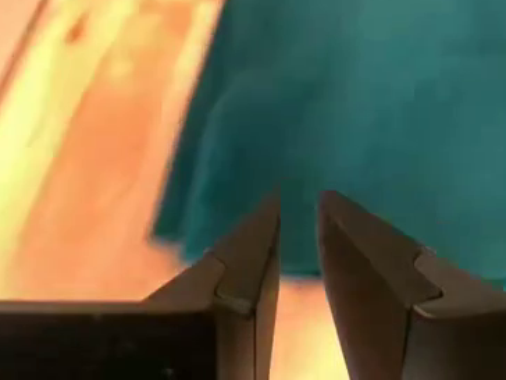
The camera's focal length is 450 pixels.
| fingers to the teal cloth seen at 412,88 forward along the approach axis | 15.7 cm |
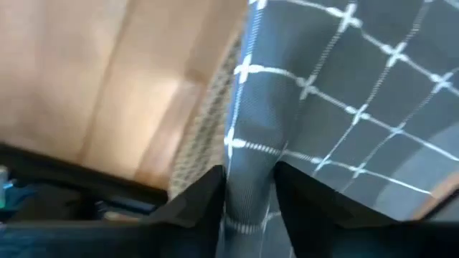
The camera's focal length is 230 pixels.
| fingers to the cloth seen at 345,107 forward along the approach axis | 6.0 cm |
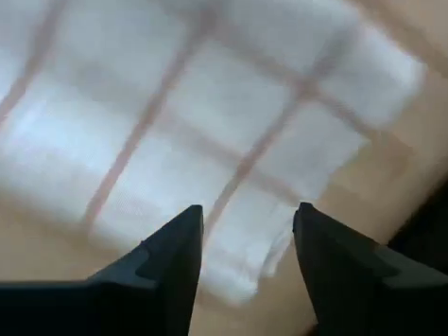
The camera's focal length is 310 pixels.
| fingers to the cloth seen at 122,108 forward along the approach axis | 8.5 cm |
